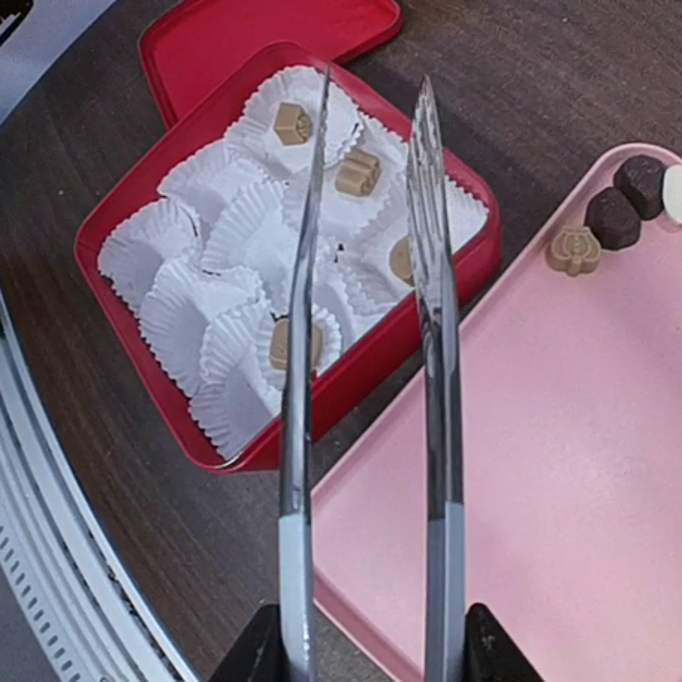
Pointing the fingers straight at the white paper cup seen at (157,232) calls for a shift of 140 millimeters left and 37 millimeters up.
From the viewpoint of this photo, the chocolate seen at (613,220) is 227 millimeters away.
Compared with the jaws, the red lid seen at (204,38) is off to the left.
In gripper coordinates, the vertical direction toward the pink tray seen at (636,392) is down.
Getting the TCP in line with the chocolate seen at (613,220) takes 121 millimeters right and 58 millimeters up.
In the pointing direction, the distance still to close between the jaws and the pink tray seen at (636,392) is 138 millimeters.
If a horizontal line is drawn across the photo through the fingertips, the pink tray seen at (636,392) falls above it.
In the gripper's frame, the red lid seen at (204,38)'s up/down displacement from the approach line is 189 millimeters up.
